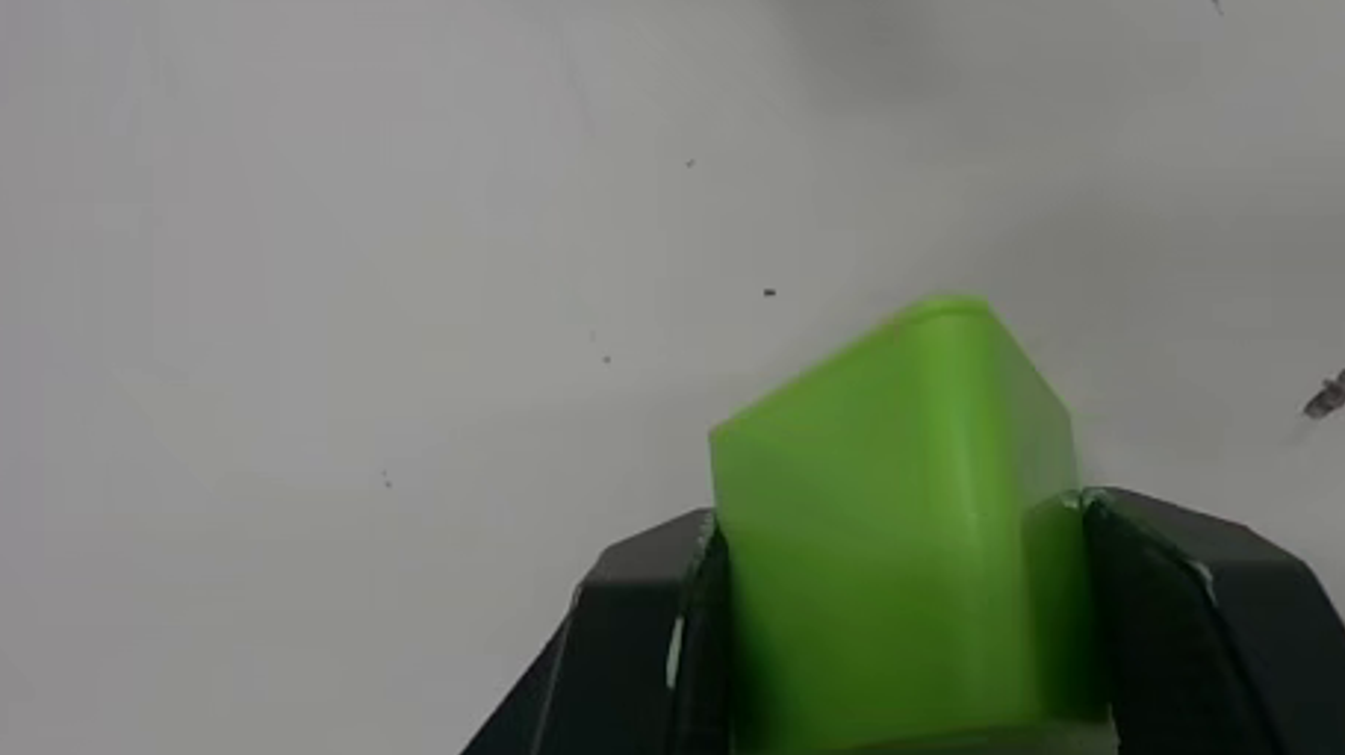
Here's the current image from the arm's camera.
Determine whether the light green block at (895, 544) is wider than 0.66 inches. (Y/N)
Y
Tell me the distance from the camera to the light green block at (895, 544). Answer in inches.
around 3.2 inches
